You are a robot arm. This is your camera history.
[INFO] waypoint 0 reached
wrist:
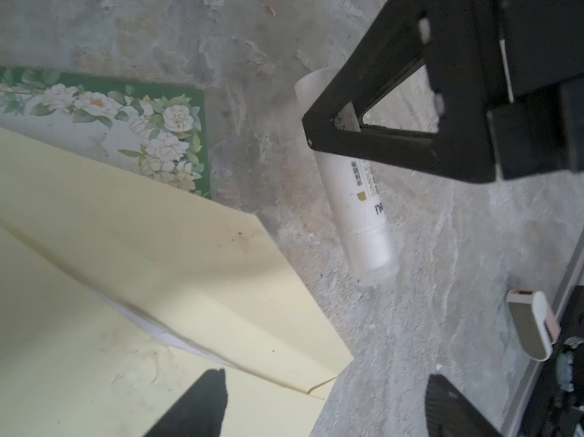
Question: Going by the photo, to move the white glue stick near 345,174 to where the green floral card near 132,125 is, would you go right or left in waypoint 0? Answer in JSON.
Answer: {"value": "left"}

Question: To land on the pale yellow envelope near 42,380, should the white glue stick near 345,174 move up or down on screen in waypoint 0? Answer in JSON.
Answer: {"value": "down"}

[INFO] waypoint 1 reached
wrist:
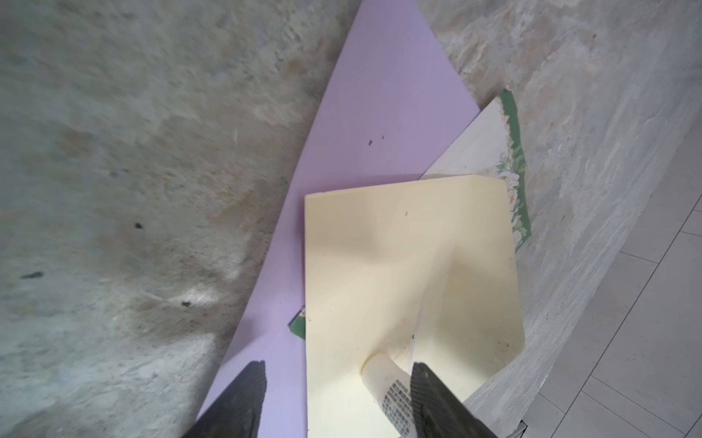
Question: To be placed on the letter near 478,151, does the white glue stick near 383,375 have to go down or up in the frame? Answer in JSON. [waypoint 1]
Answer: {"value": "up"}

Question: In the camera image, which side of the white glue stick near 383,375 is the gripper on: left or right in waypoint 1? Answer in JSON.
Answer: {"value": "left"}

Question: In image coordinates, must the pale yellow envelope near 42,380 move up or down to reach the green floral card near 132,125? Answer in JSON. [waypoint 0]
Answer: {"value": "up"}

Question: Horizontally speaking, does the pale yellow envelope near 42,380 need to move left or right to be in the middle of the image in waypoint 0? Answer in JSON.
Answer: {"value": "right"}

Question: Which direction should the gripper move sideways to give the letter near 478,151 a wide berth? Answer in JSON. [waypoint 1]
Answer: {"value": "left"}

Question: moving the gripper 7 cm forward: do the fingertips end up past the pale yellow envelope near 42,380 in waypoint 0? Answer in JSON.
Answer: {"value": true}

